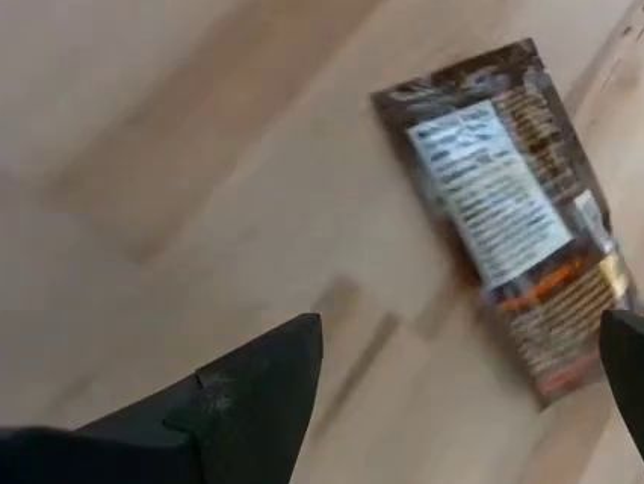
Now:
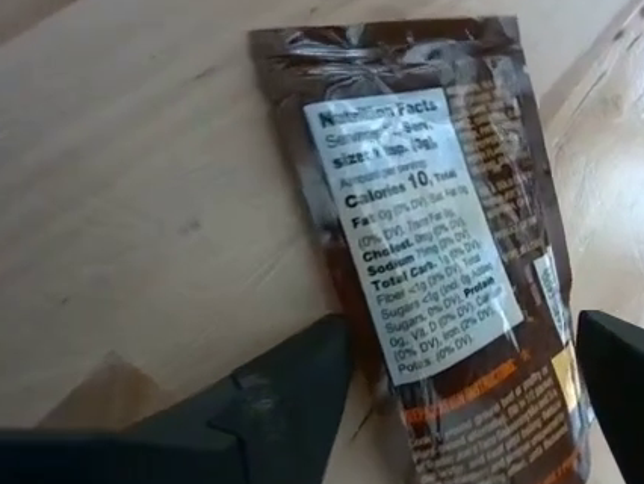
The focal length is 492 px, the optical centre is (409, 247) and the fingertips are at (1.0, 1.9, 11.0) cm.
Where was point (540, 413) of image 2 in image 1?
[594, 299]
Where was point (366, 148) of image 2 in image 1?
[448, 147]
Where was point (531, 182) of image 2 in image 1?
[563, 147]
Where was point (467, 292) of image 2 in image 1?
[529, 224]
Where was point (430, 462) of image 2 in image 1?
[521, 330]
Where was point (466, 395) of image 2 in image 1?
[535, 285]
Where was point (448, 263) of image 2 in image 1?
[513, 208]
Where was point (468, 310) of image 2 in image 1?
[531, 235]
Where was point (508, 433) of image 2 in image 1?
[571, 313]
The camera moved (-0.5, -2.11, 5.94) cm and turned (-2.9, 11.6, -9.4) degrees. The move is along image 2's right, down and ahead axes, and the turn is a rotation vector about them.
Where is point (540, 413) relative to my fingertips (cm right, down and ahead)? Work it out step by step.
Same point in image 1: (594, 299)
Lens distortion: small
Corrected for the turn = (594, 299) rotated by (2.9, -11.6, 9.4) degrees = (479, 292)
Shift in y = 292 − 413 = -121 px
Pixels from centre = 292 − 247 = 45 px
Depth = (focal length × move down − pixels from centre × move ahead) ÷ shift = (492 × (-2.11) − 45 × 5.94) ÷ (-121) = (-1038.12 − 267.3) ÷ (-121) = -1305.42 ÷ (-121) = 10.8 cm
Right of the camera = (x − centre x) × depth ÷ focal length = (540 − 409) × 10.8 ÷ 492 = 2.9 cm
Down from the camera = (y − centre y) × depth ÷ focal length = (413 − 247) × 10.8 ÷ 492 = 3.6 cm
From the fingertips = (right, down, depth) − fingertips = (2.9, 3.6, 10.8) − (1.0, 1.9, 11.0) = (1.9, 1.7, -0.2) cm
Would closing now pinch that exact spot? maybe
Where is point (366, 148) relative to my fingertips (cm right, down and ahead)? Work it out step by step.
Same point in image 1: (448, 147)
Lens distortion: small
Corrected for the turn = (448, 147) rotated by (2.9, -11.6, 9.4) degrees = (366, 120)
Shift in y = 120 − 148 = -28 px
Pixels from centre = 120 − 247 = -127 px
Depth = (focal length × move down − pixels from centre × move ahead) ÷ shift = (492 × (-2.11) − (-127) × 5.94) ÷ (-28) = (-1038.12 − (-754.38)) ÷ (-28) = -283.74 ÷ (-28) = 10.1 cm
Right of the camera = (x − centre x) × depth ÷ focal length = (366 − 409) × 10.1 ÷ 492 = -0.9 cm
Down from the camera = (y − centre y) × depth ÷ focal length = (148 − 247) × 10.1 ÷ 492 = -2.0 cm
From the fingertips = (right, down, depth) − fingertips = (-0.9, -2.0, 10.1) − (1.0, 1.9, 11.0) = (-1.9, -3.9, -0.9) cm
Would closing now pinch that exact spot? no
